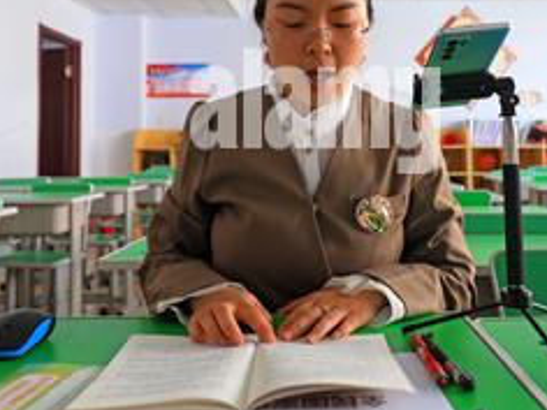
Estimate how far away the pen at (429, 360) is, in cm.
61.1
